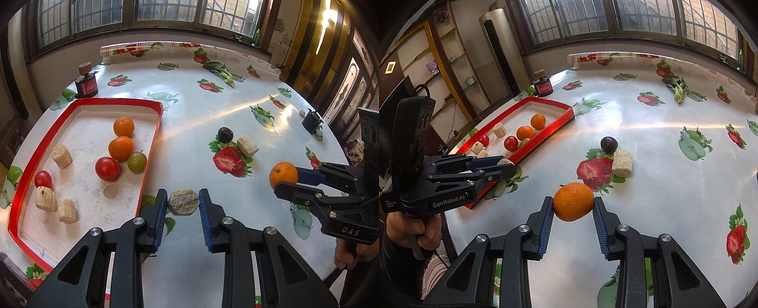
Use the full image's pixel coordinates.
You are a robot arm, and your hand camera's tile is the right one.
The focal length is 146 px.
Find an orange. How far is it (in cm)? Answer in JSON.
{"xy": [573, 201], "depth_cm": 10.4}
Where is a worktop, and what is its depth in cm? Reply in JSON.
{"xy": [651, 166], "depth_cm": 19.9}
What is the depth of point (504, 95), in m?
1.915
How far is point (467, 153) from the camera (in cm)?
33.8
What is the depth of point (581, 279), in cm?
12.6
